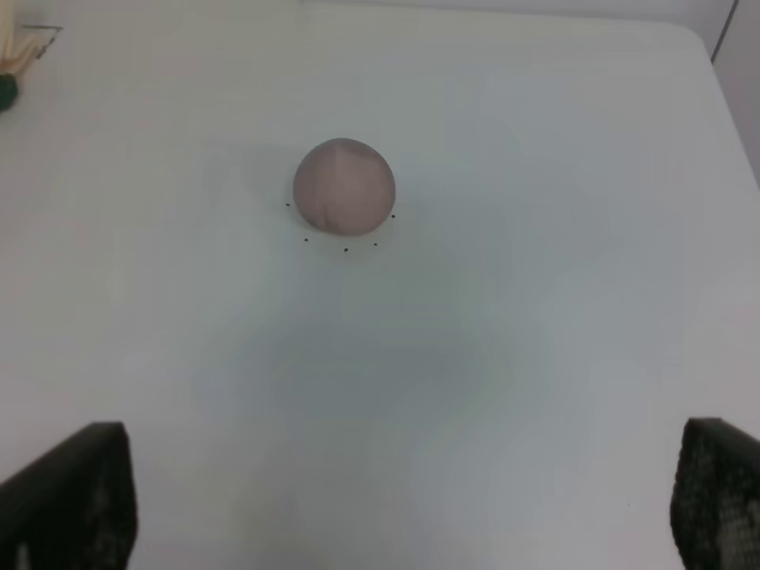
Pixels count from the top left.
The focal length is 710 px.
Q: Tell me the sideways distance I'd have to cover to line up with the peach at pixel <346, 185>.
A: 23 millimetres to the left.
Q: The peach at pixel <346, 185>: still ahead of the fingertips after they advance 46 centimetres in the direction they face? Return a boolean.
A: False
